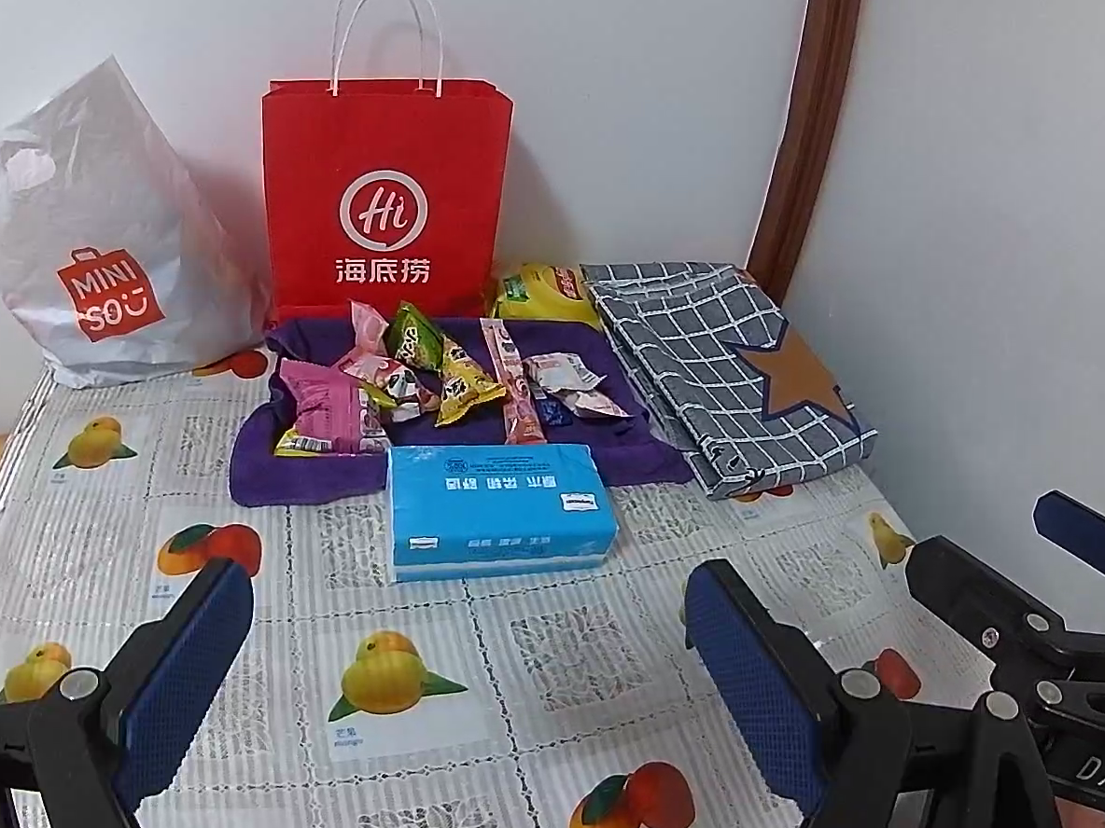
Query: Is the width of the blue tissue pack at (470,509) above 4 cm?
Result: Yes
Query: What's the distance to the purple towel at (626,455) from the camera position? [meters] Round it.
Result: 0.47 m
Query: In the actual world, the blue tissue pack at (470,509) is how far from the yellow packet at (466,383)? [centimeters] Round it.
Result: 16 cm
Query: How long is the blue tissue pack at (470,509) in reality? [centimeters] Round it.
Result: 15 cm
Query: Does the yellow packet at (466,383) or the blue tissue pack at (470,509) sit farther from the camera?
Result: The yellow packet
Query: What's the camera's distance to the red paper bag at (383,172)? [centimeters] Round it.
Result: 50 cm
